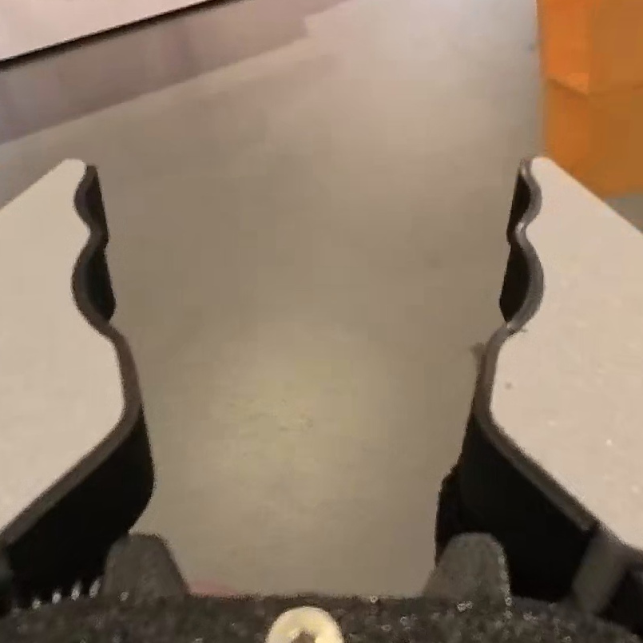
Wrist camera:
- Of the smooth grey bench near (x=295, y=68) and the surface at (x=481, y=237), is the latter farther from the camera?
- no
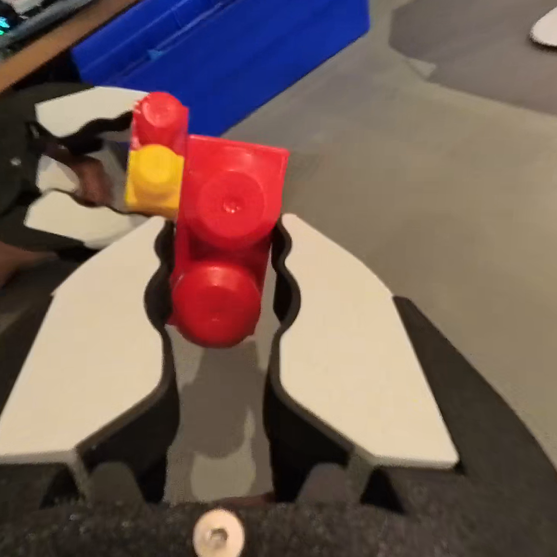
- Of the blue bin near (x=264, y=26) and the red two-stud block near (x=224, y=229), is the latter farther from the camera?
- no
